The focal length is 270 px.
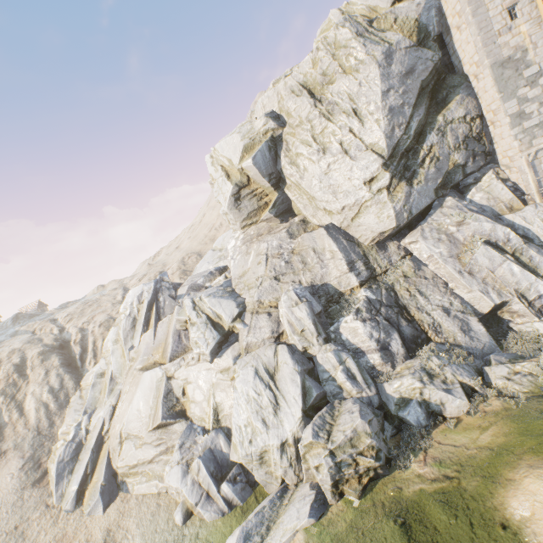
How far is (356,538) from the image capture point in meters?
9.17

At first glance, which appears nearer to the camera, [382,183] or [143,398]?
[382,183]

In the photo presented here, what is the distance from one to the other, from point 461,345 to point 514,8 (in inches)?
737

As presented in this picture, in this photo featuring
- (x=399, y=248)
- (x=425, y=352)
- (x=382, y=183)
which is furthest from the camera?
(x=399, y=248)

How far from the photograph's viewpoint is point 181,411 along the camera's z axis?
1744 cm

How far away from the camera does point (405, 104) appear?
54.8 feet

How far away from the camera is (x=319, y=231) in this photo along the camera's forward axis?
19719 millimetres

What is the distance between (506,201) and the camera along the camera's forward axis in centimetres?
1684

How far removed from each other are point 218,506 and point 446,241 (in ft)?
62.7

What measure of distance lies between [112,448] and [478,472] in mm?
20303

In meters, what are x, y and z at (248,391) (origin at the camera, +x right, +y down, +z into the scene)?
(-1.30, 6.71, 15.18)

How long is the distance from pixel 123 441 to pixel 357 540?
1554 cm

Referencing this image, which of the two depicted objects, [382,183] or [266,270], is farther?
[266,270]

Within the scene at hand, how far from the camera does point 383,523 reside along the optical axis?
9.04 meters

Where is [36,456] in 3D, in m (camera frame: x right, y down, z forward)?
(-17.36, 13.60, 20.02)

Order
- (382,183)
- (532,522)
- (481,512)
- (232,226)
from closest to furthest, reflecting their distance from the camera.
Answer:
(532,522) < (481,512) < (382,183) < (232,226)

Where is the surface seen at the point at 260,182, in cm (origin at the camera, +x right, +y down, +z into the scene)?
(-95, -735, 2250)

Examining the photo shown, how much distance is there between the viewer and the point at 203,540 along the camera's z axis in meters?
12.3

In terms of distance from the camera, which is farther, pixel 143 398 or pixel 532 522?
pixel 143 398

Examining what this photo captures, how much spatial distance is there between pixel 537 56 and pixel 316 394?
22077 mm

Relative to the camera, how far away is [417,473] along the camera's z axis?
10273mm

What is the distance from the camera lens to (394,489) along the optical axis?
1014cm

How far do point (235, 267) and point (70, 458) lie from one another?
690 inches
